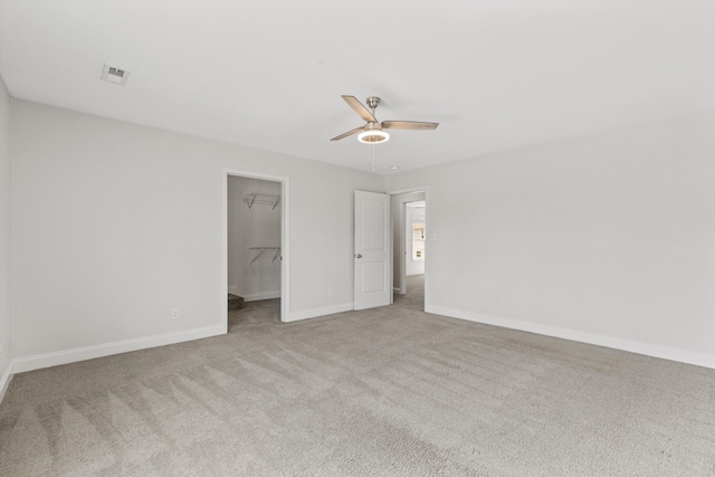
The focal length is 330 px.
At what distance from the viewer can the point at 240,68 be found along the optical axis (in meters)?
2.47

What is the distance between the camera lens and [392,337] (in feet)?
13.4

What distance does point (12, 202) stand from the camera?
2.98m

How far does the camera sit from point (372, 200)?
596cm

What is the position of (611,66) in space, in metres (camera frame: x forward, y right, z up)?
(2.42, 1.86, 1.26)

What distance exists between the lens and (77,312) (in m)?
3.27

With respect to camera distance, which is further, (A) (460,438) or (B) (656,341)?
(B) (656,341)

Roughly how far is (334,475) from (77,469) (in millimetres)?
1357

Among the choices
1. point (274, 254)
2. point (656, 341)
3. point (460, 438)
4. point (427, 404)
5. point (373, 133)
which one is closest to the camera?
point (460, 438)

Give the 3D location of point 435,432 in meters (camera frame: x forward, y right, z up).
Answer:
(2.08, 0.49, -1.22)

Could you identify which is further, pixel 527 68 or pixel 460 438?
pixel 527 68

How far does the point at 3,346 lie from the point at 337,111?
349 cm

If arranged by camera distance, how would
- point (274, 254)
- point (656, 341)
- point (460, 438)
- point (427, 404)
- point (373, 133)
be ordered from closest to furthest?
point (460, 438), point (427, 404), point (373, 133), point (656, 341), point (274, 254)

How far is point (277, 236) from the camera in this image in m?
7.35

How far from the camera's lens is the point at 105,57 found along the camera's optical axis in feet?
7.65

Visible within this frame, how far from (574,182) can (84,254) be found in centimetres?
549

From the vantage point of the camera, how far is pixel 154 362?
324cm

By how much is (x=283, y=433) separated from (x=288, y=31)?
98.1 inches

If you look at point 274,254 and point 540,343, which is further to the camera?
point 274,254

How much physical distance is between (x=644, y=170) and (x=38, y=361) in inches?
249

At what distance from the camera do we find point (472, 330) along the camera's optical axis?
445 centimetres

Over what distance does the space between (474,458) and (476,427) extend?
0.33 metres

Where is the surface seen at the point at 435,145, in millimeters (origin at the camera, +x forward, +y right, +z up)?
(4371, 1027, 1226)
